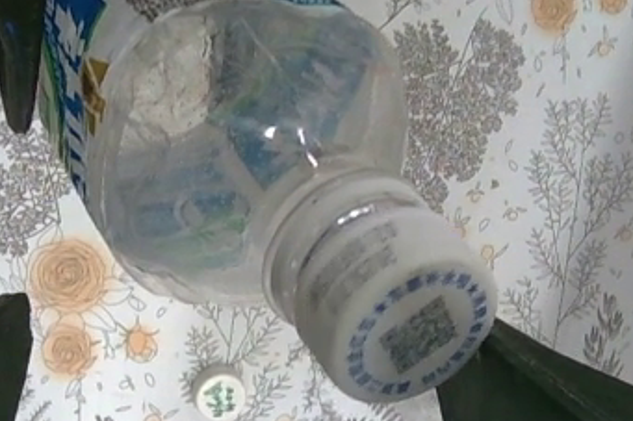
A robot ignoring depth compares the image sizes of the printed code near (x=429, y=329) and the small white cap near (x=219, y=394). Would it underestimate or overestimate the true size of the small white cap near (x=219, y=394) relative to the printed code?
Answer: underestimate
If paint floods the photo upward from the bottom, does the small white cap near (x=219, y=394) stay clear of it longer than the printed code?
Answer: no
To start with the leftmost of the two items in the image, which should the arm pick up, the small white cap near (x=219, y=394) or the printed code?
Answer: the small white cap
If a pointer landed on the printed code when it was meant for the small white cap near (x=219, y=394), which direction would correct it, left or right?
Answer: left
Advising a photographer using on-camera flash on two matching objects: which risks being underexposed, the printed code or the small white cap near (x=219, y=394)?
Answer: the small white cap
